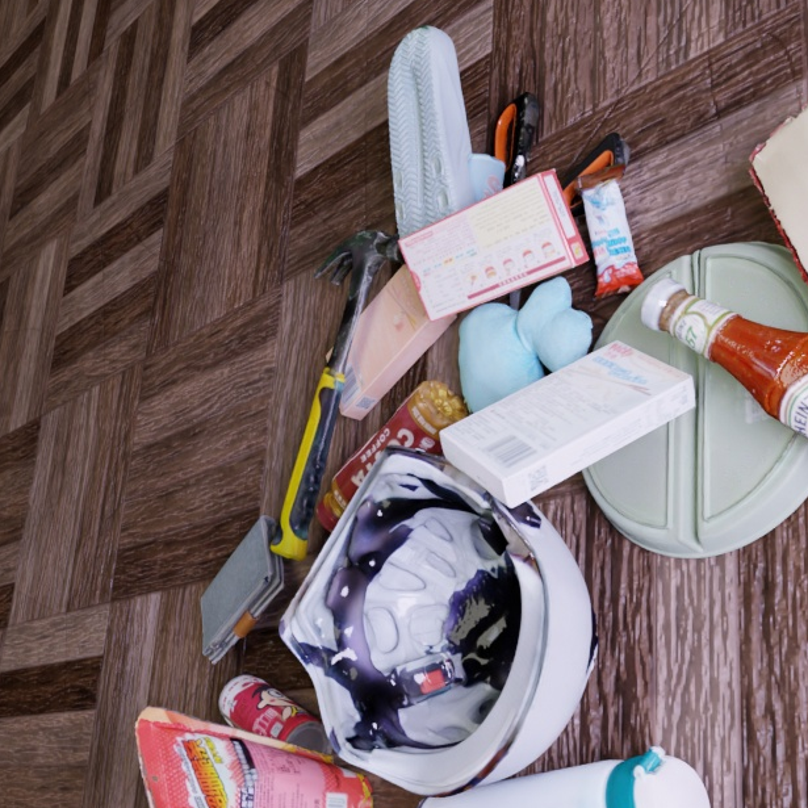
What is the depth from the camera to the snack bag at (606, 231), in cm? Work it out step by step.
Edge pixels: (599, 171), (621, 292)
Actual size parallel to the image plane: about 9.7 cm
Size in the image = sqrt((621 - 599)^2 + (292 - 171)^2) = 123 px
Focal length: about 1210 px
Depth = focal length * actual size / size in the image = 1210 * 9.7 / 123 = 95.4 cm
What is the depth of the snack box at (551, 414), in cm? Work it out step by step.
Edge pixels: (465, 474), (675, 367)
Actual size parallel to the image plane: about 16.1 cm
Size in the image = sqrt((675 - 465)^2 + (474 - 367)^2) = 236 px
Depth = focal length * actual size / size in the image = 1210 * 16.1 / 236 = 82.5 cm
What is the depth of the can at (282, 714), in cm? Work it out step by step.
Edge pixels: (218, 698), (325, 732)
Actual size parallel to the image plane: about 10.5 cm
Size in the image = sqrt((325 - 218)^2 + (732 - 698)^2) = 112 px
Depth = focal length * actual size / size in the image = 1210 * 10.5 / 112 = 113.4 cm
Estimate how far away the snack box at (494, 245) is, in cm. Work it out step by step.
Edge pixels: (412, 276), (571, 213)
Actual size parallel to the image plane: about 13.9 cm
Size in the image = sqrt((571 - 412)^2 + (276 - 213)^2) = 171 px
Depth = focal length * actual size / size in the image = 1210 * 13.9 / 171 = 98.4 cm
